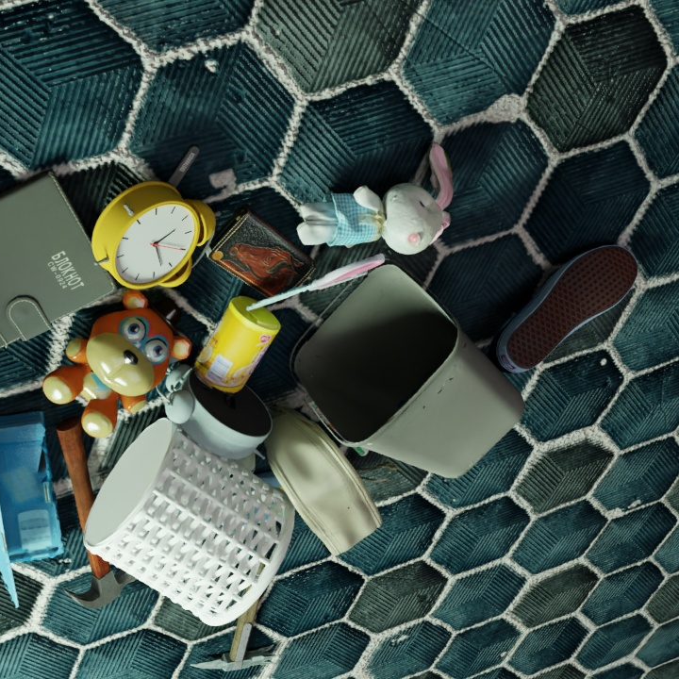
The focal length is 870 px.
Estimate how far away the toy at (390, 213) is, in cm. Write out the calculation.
Endpoints: (299, 240), (451, 169)
Actual span ≈ 18.9 cm
Span in the image = √((451 - 299)² + (240 - 169)²) = 168 px
Depth = focal length · actual span / span in the image = 870 · 18.9 / 168 = 97.9 cm
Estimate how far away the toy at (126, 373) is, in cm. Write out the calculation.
Endpoints: (47, 398), (147, 298)
Actual span ≈ 16.1 cm
Span in the image = √((147 - 47)² + (398 - 298)²) = 141 px
Depth = focal length · actual span / span in the image = 870 · 16.1 / 141 = 99.3 cm
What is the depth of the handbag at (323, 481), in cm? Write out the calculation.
Endpoints: (271, 412), (362, 539)
Actual span ≈ 20.5 cm
Span in the image = √((362 - 271)² + (539 - 412)²) = 156 px
Depth = focal length · actual span / span in the image = 870 · 20.5 / 156 = 114.3 cm
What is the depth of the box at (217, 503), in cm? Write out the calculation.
Endpoints: (154, 493), (285, 498)
Actual span ≈ 18.1 cm
Span in the image = √((285 - 154)² + (498 - 493)²) = 131 px
Depth = focal length · actual span / span in the image = 870 · 18.1 / 131 = 120.2 cm
